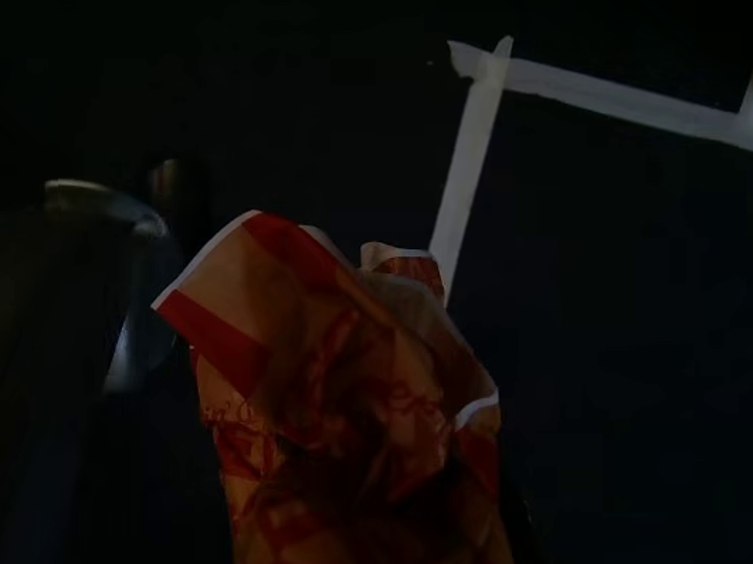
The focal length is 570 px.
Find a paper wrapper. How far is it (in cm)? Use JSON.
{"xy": [350, 413], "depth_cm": 7.2}
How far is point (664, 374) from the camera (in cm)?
66.1
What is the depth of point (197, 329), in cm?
7.6
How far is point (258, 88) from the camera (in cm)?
56.9
